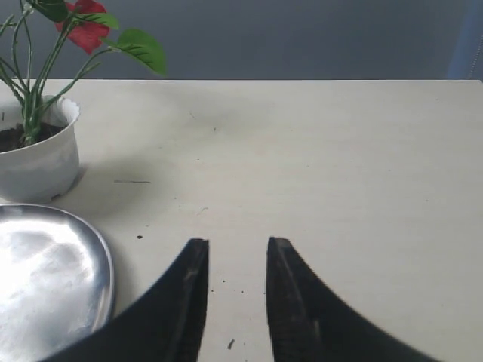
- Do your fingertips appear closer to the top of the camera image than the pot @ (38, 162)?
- No.
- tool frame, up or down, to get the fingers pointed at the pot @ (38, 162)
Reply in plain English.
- In gripper coordinates, pointing straight at the pot @ (38, 162) requires the gripper to move down.
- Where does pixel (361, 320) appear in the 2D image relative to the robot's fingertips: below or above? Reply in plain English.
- In the 2D image, pixel (361, 320) is below the robot's fingertips.
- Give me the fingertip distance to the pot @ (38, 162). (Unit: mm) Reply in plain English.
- The pot @ (38, 162) lies roughly 320 millimeters from the fingertips.
